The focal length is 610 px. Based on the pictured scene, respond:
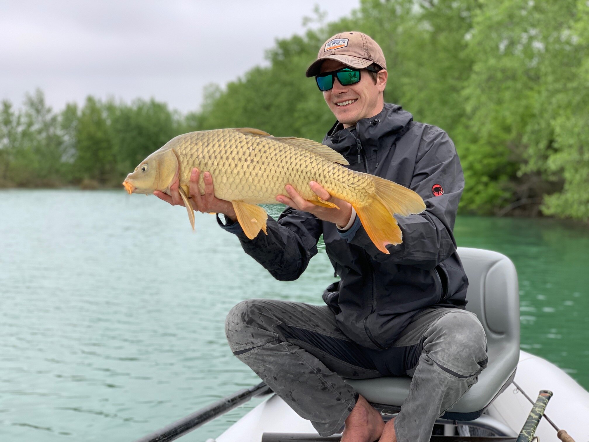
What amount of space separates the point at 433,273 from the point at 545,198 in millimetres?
18712

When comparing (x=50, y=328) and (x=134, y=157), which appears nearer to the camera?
(x=50, y=328)

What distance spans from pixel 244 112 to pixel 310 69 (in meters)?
44.0

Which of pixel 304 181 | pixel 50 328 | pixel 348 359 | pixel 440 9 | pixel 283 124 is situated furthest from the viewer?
pixel 283 124

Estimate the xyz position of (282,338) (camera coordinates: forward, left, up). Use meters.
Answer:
(2.44, 0.05, -0.47)

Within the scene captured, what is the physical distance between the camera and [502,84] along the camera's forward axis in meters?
20.0

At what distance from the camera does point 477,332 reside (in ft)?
6.95

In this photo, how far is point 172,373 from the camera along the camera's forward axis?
21.0 feet

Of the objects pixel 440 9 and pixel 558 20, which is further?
pixel 440 9

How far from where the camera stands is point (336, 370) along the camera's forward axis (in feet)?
8.25

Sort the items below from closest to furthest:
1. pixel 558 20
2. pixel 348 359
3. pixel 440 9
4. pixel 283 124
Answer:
pixel 348 359, pixel 558 20, pixel 440 9, pixel 283 124

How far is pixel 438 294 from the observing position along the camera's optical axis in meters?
2.38

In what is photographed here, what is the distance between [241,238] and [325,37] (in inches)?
1600

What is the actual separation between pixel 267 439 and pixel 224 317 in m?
6.61

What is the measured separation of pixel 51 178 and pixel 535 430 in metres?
69.6

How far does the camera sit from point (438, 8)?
92.0ft

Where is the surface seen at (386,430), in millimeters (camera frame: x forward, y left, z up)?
(2242, -336, -765)

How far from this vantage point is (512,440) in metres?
2.38

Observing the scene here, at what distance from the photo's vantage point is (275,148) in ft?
6.61

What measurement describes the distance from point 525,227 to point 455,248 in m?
20.8

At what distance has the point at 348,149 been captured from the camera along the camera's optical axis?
2604 millimetres

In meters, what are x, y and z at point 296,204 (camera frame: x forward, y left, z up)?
(2.04, -0.01, 0.05)

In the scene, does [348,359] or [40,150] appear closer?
[348,359]
